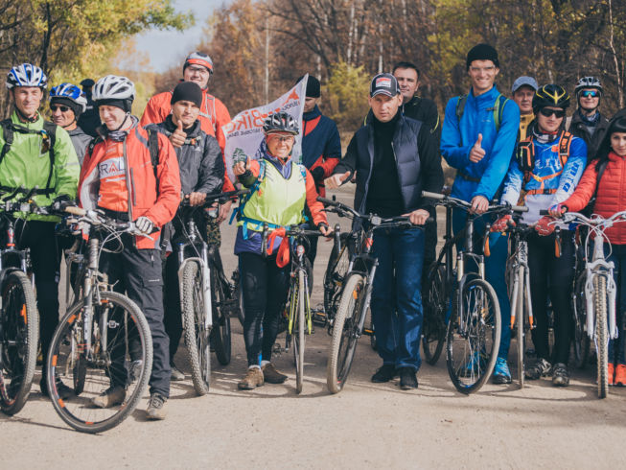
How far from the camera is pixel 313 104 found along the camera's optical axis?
309 inches

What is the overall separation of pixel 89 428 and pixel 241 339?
3.00m

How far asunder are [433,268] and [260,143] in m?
1.82

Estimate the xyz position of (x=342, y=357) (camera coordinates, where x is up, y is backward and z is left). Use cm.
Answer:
(-92, -621, -22)

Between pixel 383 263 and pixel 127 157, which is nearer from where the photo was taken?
pixel 127 157

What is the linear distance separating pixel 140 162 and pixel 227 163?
1.51 meters

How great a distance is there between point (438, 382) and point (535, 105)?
2352mm

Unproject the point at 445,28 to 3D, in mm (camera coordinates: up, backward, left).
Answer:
(6676, -26626, -4275)

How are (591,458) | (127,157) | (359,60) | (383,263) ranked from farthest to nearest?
(359,60) > (383,263) > (127,157) > (591,458)

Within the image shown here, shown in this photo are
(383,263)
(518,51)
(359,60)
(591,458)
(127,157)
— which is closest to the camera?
(591,458)

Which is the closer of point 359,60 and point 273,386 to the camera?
point 273,386

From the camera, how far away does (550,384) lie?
6.42 meters

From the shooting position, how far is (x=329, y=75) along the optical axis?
1829 inches

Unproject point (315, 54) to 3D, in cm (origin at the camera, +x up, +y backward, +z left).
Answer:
(1098, -5019, -18)

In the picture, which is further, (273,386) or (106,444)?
(273,386)

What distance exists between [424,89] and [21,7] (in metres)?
14.6

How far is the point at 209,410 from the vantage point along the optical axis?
5.75 meters

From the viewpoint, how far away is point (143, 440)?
16.7ft

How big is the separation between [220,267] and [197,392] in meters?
1.14

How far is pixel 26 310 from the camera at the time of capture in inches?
218

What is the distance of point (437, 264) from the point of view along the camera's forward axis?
277 inches

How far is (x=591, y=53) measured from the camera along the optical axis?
16.9 meters

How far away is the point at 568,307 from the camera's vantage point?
6.51 metres
